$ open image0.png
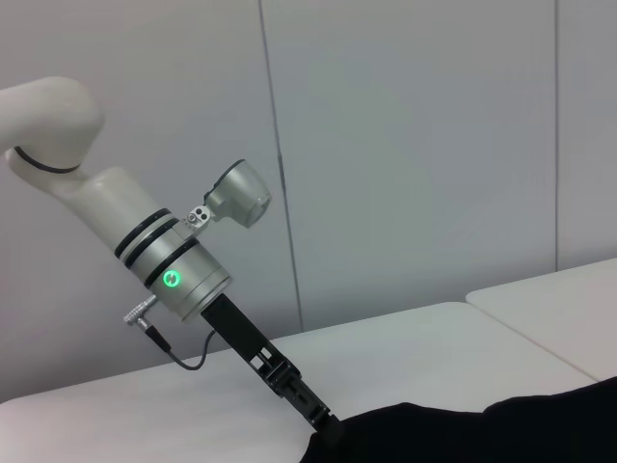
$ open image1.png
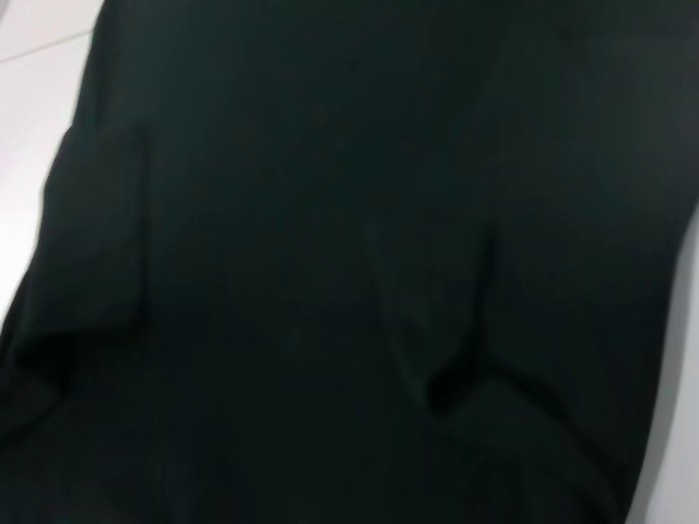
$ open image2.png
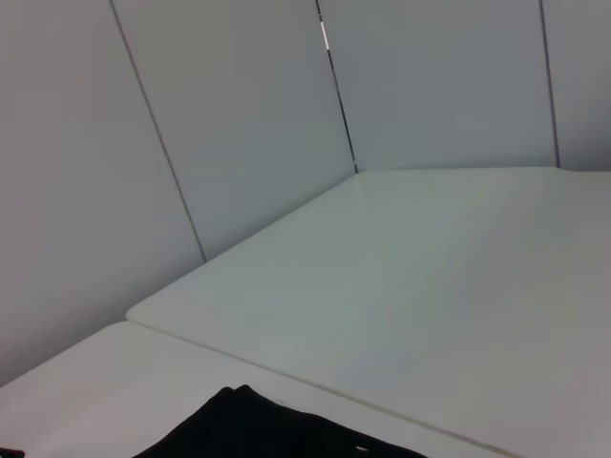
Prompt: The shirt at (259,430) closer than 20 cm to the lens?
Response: no

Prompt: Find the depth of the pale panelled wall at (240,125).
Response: 99.4 cm

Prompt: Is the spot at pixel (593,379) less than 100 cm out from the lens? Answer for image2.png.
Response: yes

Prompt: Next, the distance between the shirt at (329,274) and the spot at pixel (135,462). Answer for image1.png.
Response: 14.4 cm

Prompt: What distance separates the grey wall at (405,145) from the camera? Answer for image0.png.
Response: 78.6 cm

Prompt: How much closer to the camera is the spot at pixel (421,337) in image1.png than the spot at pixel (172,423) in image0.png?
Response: 31.3 cm

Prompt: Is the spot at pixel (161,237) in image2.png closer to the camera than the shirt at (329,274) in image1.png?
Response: no

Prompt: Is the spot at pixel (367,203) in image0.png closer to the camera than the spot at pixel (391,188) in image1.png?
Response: no

